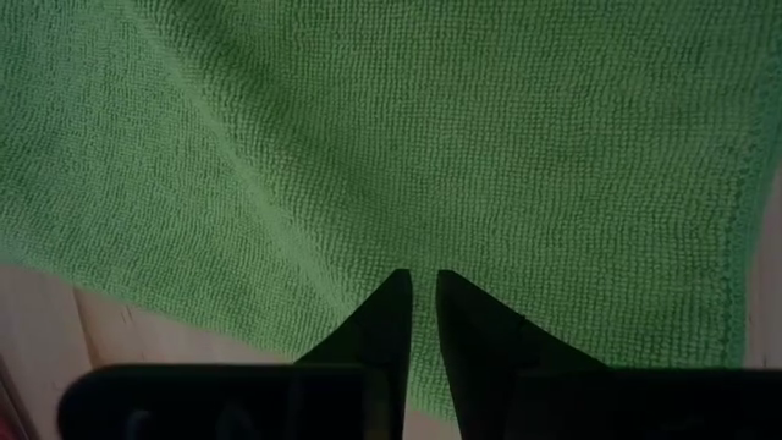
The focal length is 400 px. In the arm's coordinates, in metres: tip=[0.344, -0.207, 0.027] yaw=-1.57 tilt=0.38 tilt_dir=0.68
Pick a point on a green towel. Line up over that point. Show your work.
Green towel: pixel (266, 148)
Going straight down, the gripper lands at: (446, 271)
Gap right in the image ≈ -0.063 m
Gap up in the image ≈ 0.045 m
Image right, in the arm's axes = (cos(yaw), sin(yaw)) = (cos(-1.57), sin(-1.57)) = (0.001, -1.000)
Image up, in the arm's axes = (-sin(yaw), cos(yaw)) = (1.000, 0.001)
Move = gap right × image right + gap up × image up = -0.063 × (0.001, -1.000) + 0.045 × (1.000, 0.001) = (0.045, 0.063) m
Goal = tip + move = (0.344, -0.207) + (0.045, 0.063) = (0.389, -0.144) m
Length of the move = √(0.045² + 0.063²) = 0.077 m
Lined up before moving (within 0.02 m)? 0.077 ≥ 0.02, so no
